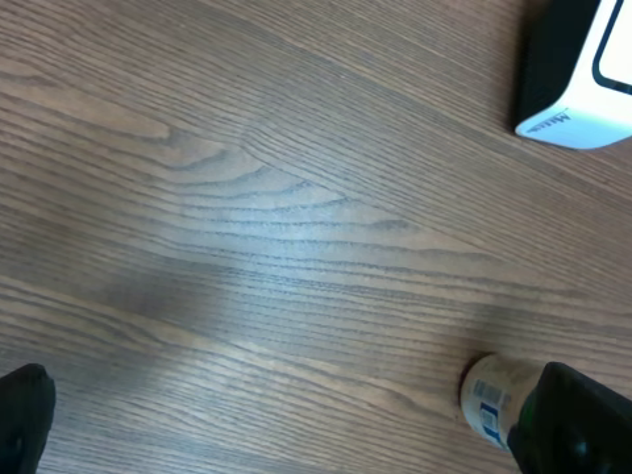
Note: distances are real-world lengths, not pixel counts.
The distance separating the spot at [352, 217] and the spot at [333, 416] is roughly 15 centimeters.
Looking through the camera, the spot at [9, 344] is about 24 centimeters away.
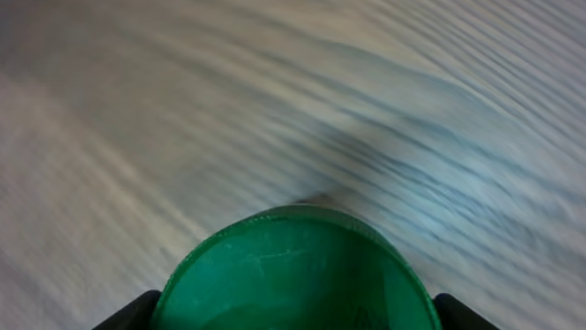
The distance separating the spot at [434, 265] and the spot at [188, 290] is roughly 11 centimeters.
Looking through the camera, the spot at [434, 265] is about 15 centimeters away.
